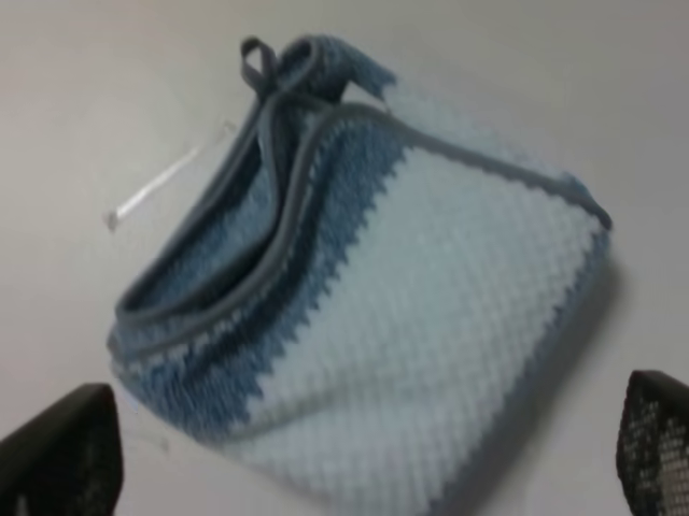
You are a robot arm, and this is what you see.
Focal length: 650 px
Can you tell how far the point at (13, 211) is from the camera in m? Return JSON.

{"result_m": 0.346}

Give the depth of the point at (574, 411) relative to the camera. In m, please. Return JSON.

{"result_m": 0.324}

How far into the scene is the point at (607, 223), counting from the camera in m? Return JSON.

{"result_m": 0.281}

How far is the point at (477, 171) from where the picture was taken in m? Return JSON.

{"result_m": 0.278}

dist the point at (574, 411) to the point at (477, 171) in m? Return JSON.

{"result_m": 0.134}

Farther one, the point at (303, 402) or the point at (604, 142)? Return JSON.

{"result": "point at (604, 142)"}

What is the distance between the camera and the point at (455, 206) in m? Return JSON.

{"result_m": 0.273}

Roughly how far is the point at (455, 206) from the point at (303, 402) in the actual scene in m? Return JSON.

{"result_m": 0.101}

